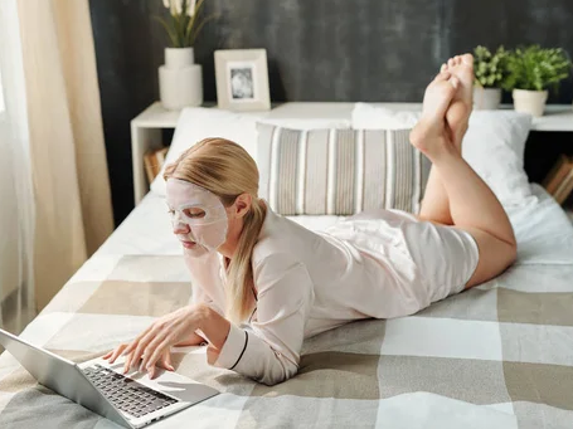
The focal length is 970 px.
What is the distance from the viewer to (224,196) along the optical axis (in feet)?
6.55

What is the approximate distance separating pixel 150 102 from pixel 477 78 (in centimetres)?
132

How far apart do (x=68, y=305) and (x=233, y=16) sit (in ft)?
5.66

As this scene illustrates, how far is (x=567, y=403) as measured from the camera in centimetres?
187

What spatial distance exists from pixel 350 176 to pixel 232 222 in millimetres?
1061

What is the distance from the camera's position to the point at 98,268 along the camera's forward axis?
263cm

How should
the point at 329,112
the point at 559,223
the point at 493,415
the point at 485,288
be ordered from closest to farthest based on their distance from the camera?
1. the point at 493,415
2. the point at 485,288
3. the point at 559,223
4. the point at 329,112

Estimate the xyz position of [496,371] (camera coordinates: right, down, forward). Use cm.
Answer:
(44, 33, 201)

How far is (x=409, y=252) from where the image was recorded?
2443 mm

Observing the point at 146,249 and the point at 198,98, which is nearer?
the point at 146,249

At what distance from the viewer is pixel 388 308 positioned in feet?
7.55

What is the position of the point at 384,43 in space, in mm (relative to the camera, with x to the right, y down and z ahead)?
(375, -654, 3702)

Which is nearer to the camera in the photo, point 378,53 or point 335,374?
point 335,374

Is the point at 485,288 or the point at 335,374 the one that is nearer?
the point at 335,374

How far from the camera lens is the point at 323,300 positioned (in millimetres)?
2194

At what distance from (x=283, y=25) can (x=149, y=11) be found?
1.77 ft

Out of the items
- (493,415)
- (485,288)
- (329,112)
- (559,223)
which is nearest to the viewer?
(493,415)

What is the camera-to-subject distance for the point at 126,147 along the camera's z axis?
157 inches

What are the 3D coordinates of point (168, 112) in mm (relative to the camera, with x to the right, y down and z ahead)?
(-450, -388, 3668)

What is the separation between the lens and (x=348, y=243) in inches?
95.2

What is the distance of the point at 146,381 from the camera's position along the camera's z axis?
6.37 ft

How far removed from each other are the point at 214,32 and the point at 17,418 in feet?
7.42

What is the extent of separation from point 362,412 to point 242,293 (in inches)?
15.3
